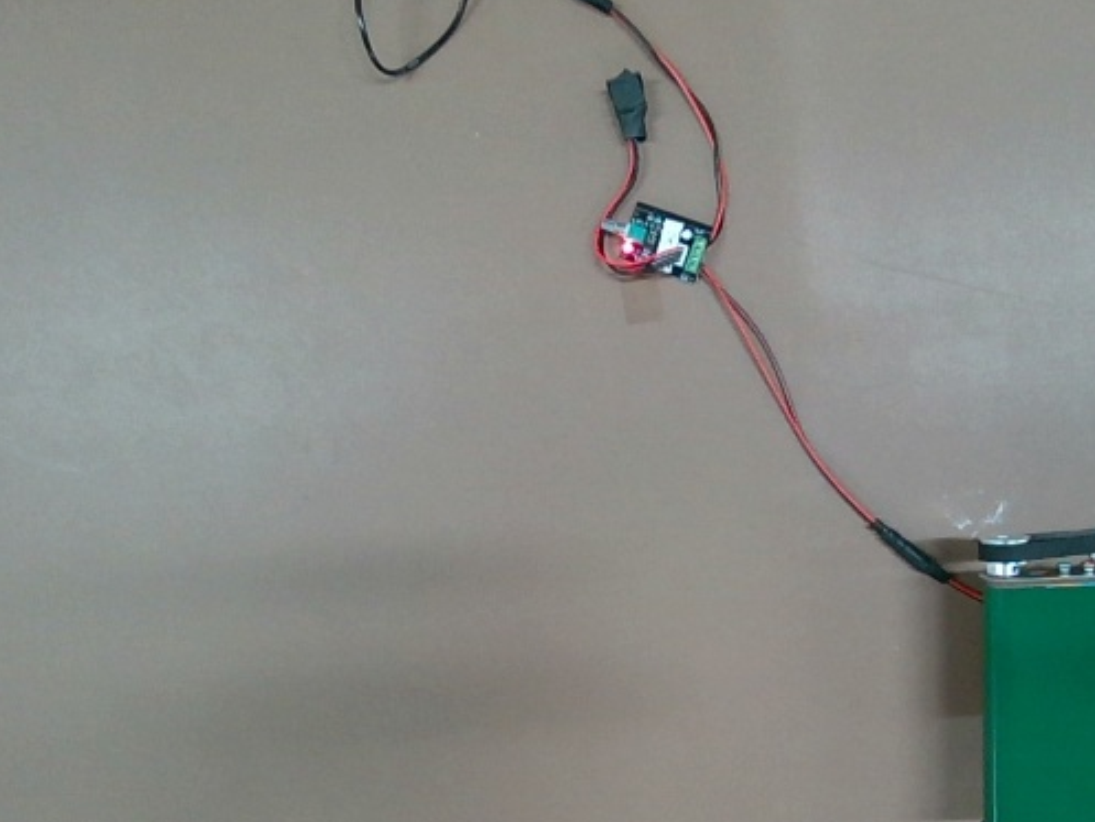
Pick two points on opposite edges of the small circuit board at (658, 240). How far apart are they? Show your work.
Physical size ~ 5.0 cm
Edge pixels: (624, 229), (703, 255)
Size in the image = sqrt((703 - 624)**2 + (255 - 229)**2) = 83 px
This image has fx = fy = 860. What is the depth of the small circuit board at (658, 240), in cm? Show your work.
Distance = focal length * physical size / size in the image = 860 * 5.0 / 83 = 51.8 cm
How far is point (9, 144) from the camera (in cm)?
53.1
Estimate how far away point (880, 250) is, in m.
0.519
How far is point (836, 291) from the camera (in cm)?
52.4
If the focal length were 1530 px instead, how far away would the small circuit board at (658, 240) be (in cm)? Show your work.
Distance = focal length * physical size / size in the image = 1530 * 5.0 / 83 = 92.2 cm
